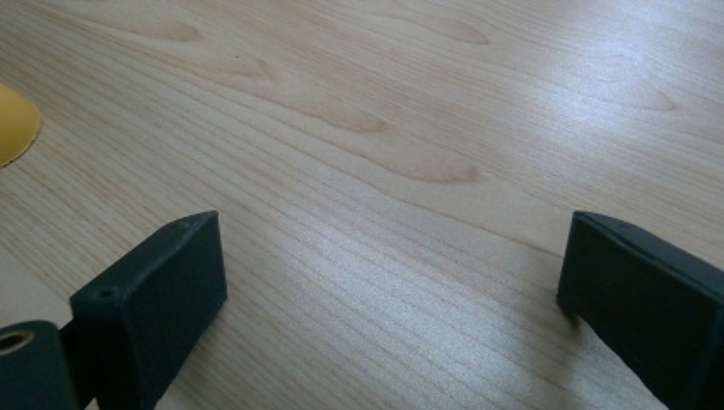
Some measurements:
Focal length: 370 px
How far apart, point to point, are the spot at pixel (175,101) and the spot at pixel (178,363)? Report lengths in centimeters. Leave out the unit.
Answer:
9.5
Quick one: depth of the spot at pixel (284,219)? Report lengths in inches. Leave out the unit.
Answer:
4.3
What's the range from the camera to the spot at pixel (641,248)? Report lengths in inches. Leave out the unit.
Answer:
2.7
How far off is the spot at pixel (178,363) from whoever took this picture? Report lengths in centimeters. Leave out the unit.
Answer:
6.8
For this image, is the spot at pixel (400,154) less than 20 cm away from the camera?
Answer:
yes
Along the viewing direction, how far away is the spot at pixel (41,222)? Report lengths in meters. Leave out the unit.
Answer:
0.109
